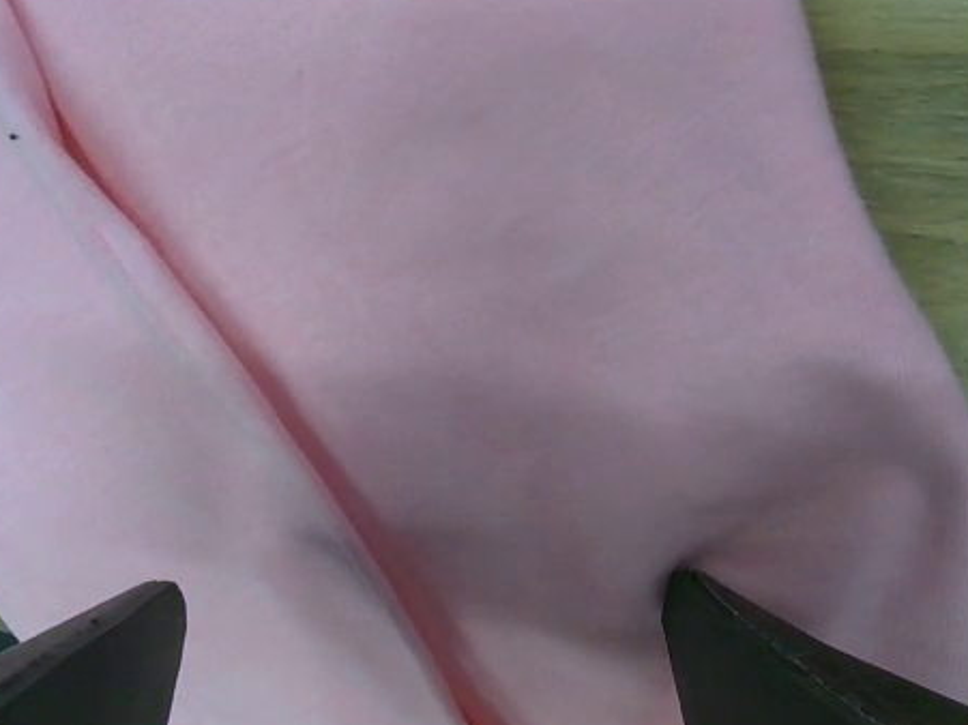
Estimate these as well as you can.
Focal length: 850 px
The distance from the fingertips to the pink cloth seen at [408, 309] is 2.0 inches.
